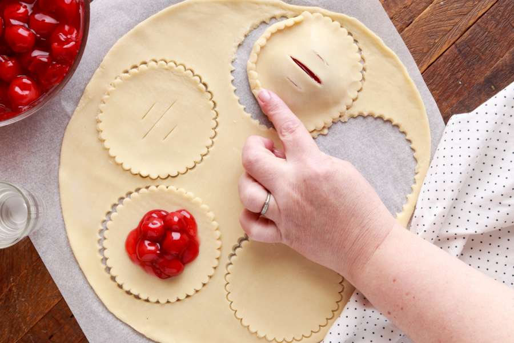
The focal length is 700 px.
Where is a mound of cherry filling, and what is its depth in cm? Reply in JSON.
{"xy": [164, 242], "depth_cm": 58.7}
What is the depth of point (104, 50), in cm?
61.9
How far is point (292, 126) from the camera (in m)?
0.592
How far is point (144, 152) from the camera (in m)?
0.615
